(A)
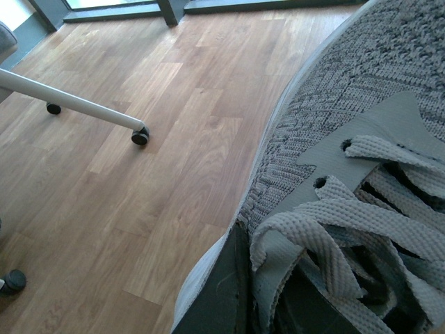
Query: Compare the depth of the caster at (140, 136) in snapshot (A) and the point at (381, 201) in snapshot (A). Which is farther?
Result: caster at (140, 136) in snapshot (A)
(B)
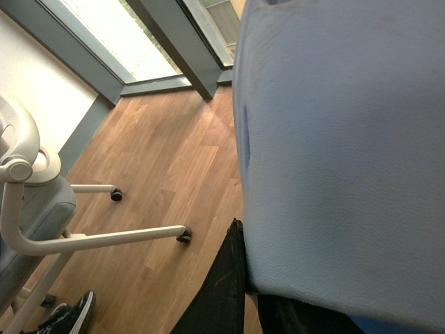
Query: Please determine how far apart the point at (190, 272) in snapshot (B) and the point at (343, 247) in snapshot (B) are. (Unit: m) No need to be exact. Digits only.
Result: 0.84
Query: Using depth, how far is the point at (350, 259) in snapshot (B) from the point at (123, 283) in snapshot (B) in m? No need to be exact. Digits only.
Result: 1.04
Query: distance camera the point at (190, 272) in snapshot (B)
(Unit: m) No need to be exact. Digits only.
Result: 0.84
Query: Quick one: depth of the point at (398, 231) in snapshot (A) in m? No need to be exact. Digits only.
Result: 0.07
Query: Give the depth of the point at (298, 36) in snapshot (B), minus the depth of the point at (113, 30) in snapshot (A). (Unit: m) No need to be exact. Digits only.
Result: -1.33
